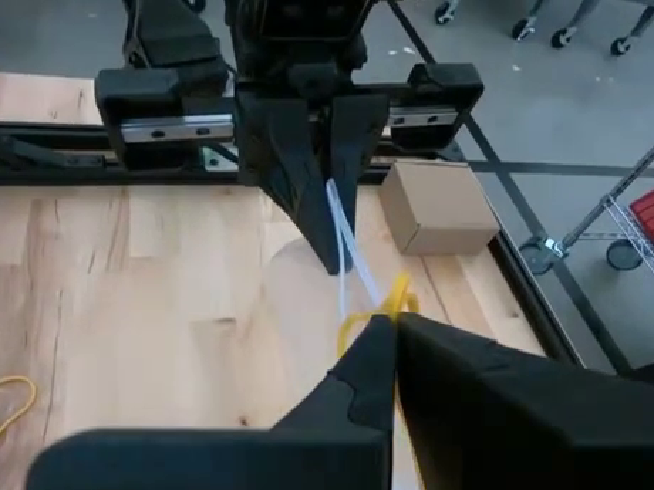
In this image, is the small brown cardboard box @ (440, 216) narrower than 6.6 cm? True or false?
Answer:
false
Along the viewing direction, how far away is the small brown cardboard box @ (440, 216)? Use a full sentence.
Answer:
The camera depth at the small brown cardboard box @ (440, 216) is 50.8 cm.
